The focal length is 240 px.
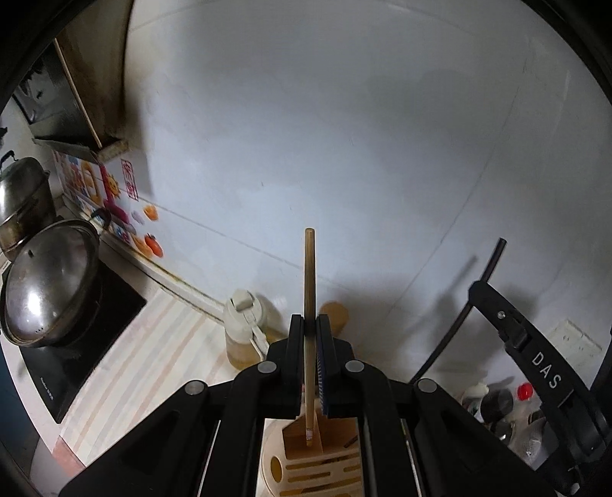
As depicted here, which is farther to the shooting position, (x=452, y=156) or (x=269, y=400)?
(x=452, y=156)

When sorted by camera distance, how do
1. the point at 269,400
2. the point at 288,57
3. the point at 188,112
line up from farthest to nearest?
1. the point at 188,112
2. the point at 288,57
3. the point at 269,400

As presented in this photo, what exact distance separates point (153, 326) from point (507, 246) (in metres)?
0.59

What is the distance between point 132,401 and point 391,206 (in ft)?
1.68

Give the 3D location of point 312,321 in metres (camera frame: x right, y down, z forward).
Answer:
(0.002, 0.033, 0.119)

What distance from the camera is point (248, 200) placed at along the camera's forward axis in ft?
0.83

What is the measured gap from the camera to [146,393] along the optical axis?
298 mm

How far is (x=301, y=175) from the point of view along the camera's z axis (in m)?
0.21

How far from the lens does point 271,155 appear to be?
207 millimetres

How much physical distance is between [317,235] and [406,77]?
0.18 m

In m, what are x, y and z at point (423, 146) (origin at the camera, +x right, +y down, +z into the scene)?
(0.090, -0.088, 0.154)

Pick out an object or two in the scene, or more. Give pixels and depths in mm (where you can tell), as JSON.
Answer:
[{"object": "bench", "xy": [126, 367], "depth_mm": 316}, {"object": "light wooden chopstick", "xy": [309, 275], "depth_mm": 129}, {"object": "wooden utensil holder", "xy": [317, 462]}]

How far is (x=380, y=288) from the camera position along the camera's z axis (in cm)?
26.6

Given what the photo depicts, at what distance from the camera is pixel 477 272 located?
202 mm

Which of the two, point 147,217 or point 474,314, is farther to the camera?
point 147,217

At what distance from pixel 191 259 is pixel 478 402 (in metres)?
0.59

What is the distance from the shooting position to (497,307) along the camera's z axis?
110 mm

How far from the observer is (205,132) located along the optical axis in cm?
21.0
